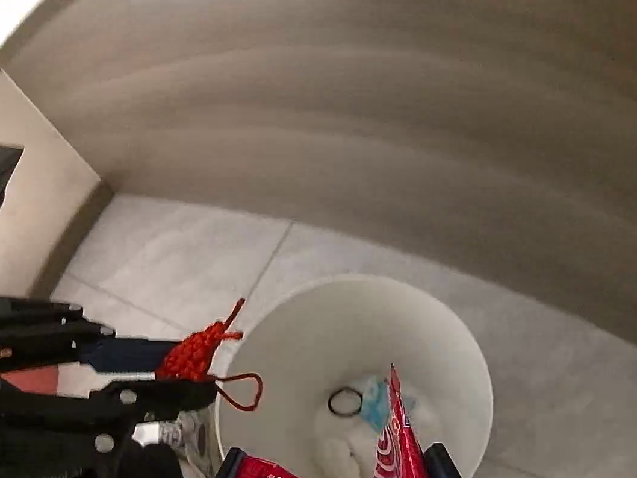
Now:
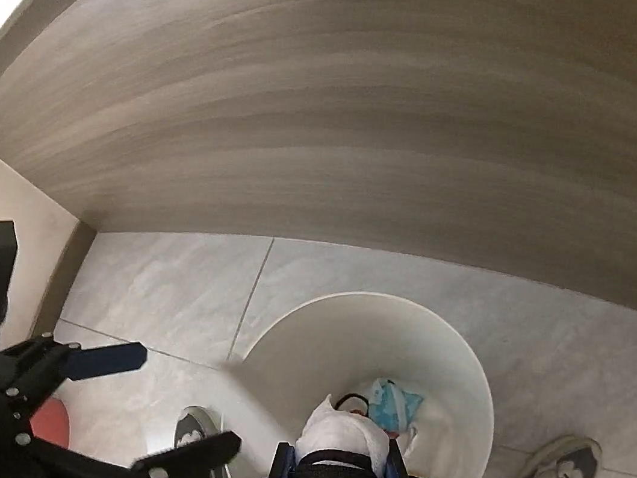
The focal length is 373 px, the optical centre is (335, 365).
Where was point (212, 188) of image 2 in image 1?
[236, 163]
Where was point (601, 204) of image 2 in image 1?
[617, 230]
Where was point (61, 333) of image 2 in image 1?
[64, 287]
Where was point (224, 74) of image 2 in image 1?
[267, 50]
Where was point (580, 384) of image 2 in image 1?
[572, 408]
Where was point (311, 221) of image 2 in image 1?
[329, 209]
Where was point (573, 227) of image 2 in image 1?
[587, 250]
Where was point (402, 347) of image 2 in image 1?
[403, 342]
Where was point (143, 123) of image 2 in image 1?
[179, 88]
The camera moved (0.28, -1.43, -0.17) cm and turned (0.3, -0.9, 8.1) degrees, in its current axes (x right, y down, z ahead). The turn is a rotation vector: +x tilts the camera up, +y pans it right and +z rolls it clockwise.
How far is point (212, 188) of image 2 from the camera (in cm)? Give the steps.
Same point in image 1: (236, 163)
Lens distortion: too large to triangulate
Depth by eye ≈ 58.0 cm
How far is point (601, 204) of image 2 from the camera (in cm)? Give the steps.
Same point in image 1: (617, 230)
Lens distortion: too large to triangulate
Depth by eye ≈ 32.1 cm
